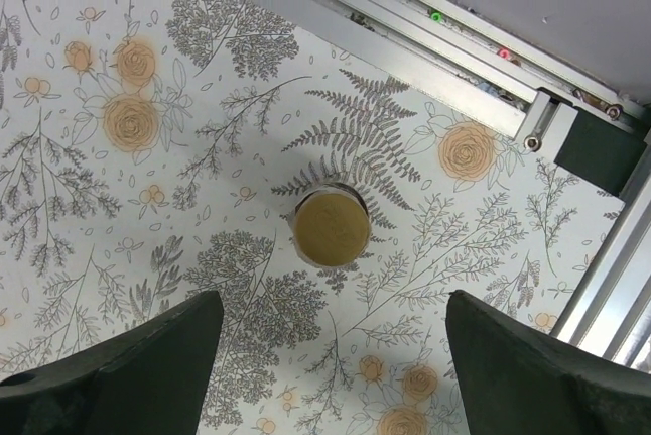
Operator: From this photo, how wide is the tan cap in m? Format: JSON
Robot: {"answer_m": 0.028}
